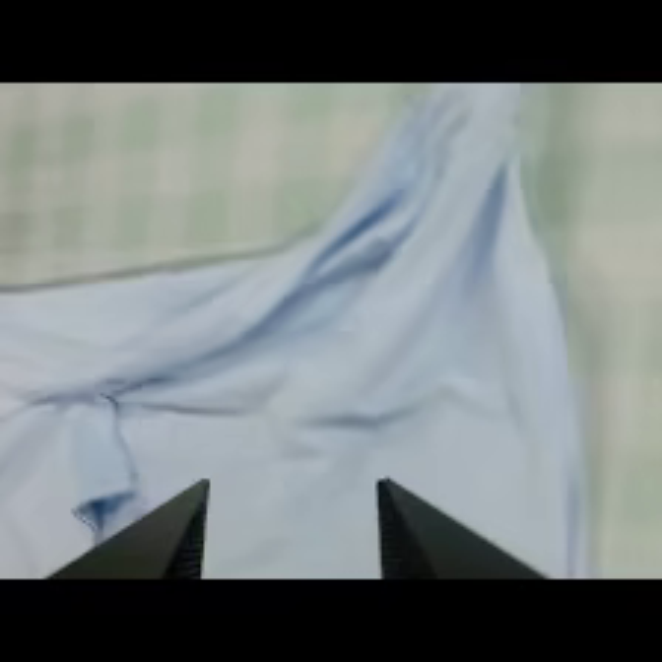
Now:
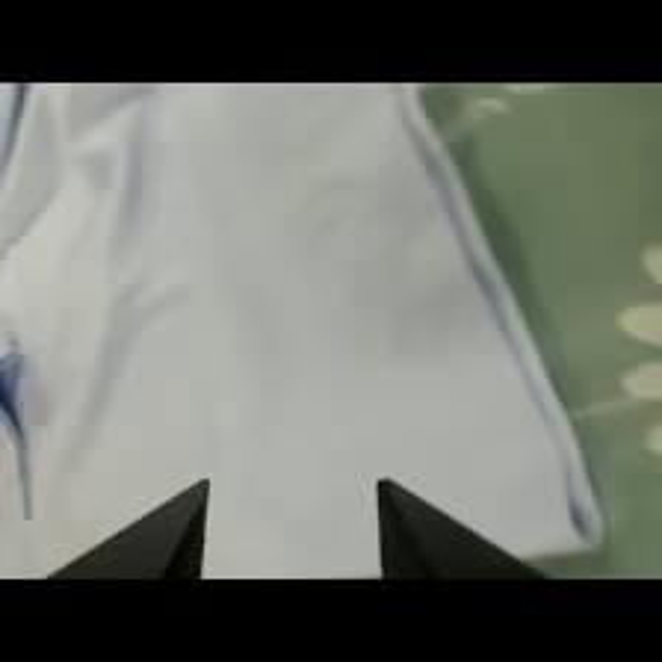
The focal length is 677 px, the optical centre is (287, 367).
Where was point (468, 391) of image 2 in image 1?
out of view
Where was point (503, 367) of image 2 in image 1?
out of view
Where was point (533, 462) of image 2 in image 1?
out of view
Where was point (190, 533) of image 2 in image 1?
on the gripper
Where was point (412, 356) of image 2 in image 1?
out of view
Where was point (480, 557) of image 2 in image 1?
on the gripper
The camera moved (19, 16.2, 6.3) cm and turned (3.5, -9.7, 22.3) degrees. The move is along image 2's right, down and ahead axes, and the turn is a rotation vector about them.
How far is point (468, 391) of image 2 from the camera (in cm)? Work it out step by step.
Same point in image 1: out of view, so can't triangulate
Depth ≈ 26.2 cm
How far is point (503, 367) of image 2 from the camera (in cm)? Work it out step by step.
Same point in image 1: out of view, so can't triangulate
Depth ≈ 25.0 cm
